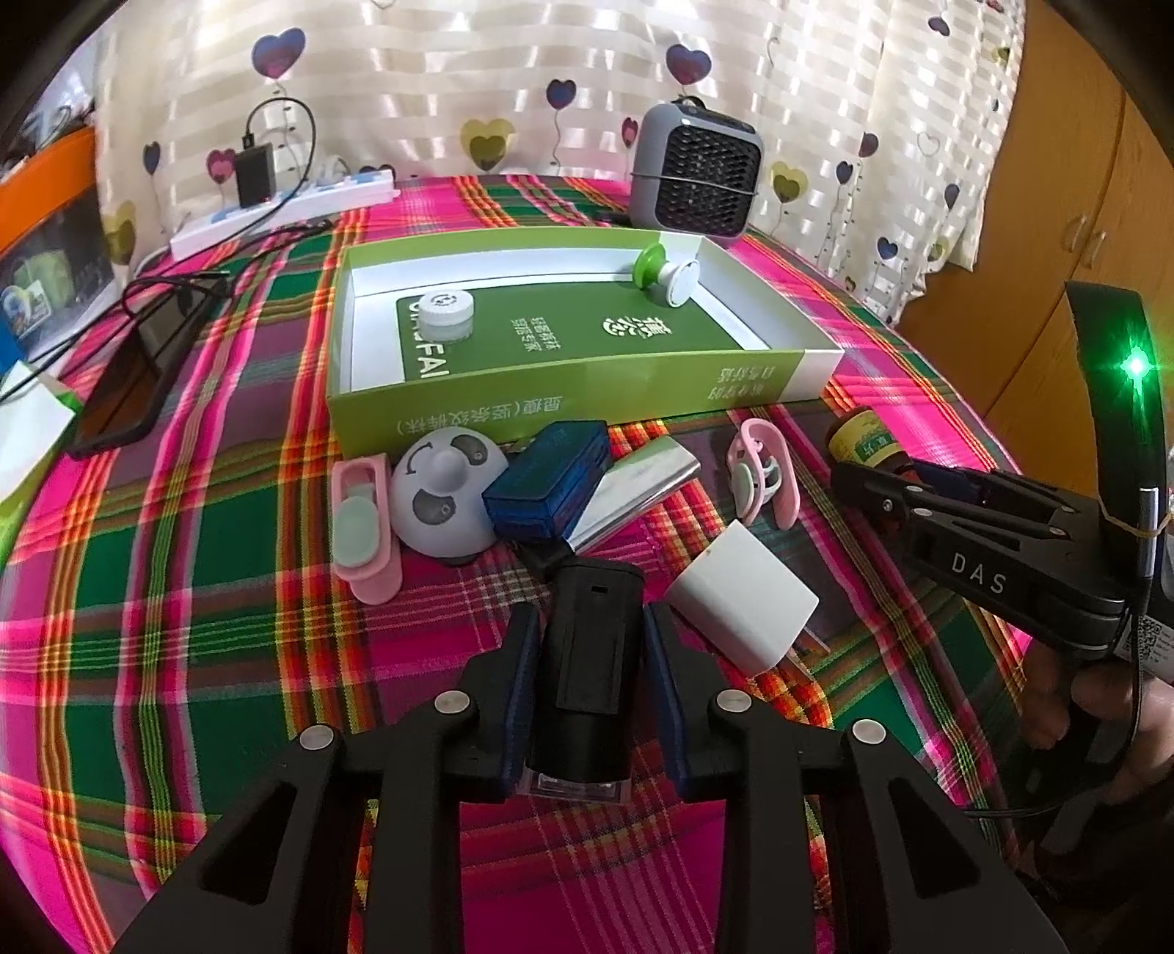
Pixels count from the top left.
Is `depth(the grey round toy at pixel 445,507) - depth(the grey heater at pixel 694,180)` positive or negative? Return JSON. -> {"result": "negative"}
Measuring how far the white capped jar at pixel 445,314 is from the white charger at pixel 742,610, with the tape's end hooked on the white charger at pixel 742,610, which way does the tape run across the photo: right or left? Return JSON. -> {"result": "left"}
